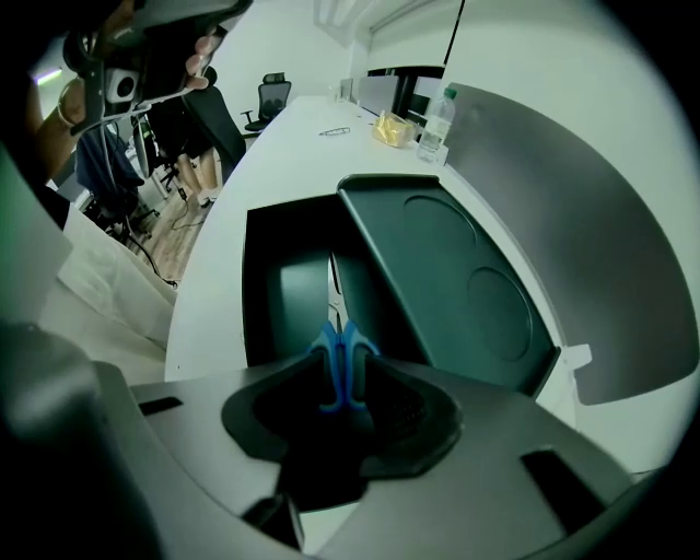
[request] Tell me how far into the scene point <325, 307> sits, measured from the camera.
[reply] Depth: 16.6 centimeters.
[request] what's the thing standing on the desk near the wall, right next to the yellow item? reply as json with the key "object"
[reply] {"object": "plastic bottle"}
[request] Need the farther of point <456, 147> and point <289, 350> from the camera.
[reply] Point <456, 147> is the farther one.
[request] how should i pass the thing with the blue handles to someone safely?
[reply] keep the blades closed and offer it handles first.
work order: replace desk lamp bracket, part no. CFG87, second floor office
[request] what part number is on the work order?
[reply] CFG87
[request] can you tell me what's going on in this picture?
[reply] a gripper is holding blue-handled scissors over a dark green box on a long white desk in an office, with people and office chairs in the background.
[request] For this image, determine the depth of point <230, 315>.
[reply] 15.2 centimeters from the camera.
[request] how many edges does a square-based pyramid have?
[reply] eight edges
[request] At what distance from the camera does the container at <263, 257> appear?
[reply] 18.1 centimeters.
